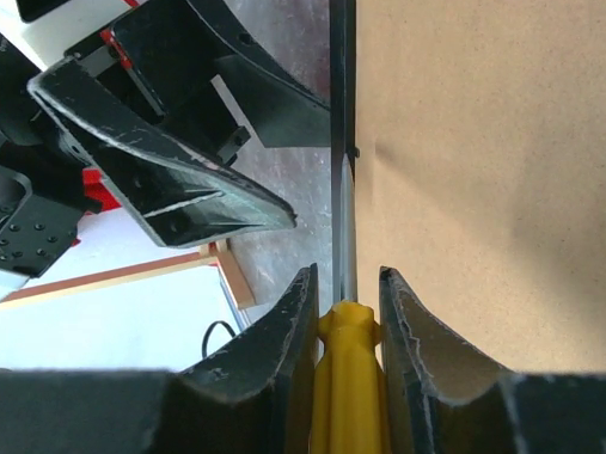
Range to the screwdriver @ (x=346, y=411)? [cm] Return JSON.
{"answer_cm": 9.7}
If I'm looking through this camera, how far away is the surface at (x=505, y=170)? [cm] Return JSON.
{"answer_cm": 14.4}
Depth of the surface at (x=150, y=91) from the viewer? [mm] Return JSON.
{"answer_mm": 264}
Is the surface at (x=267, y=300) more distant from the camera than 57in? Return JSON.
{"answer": false}
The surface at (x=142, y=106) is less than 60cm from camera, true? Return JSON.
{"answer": true}
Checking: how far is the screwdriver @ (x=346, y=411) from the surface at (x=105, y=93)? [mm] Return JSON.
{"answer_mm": 189}
